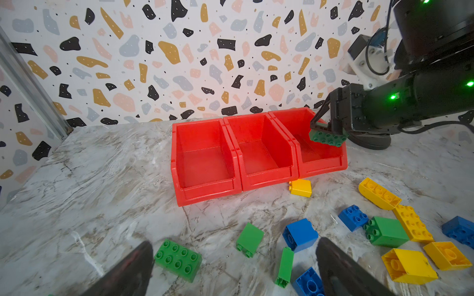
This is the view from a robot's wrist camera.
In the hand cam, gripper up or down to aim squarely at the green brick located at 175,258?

down

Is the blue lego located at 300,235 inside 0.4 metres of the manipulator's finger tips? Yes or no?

yes

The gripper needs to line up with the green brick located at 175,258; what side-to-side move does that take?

0.084 metres left

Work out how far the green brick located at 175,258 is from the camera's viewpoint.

0.244 metres

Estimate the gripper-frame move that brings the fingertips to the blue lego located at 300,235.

0.105 metres right, 0.130 metres down, 0.115 metres forward

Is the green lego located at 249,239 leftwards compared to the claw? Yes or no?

no

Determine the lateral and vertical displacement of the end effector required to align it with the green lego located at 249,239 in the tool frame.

0.027 metres right, 0.144 metres down

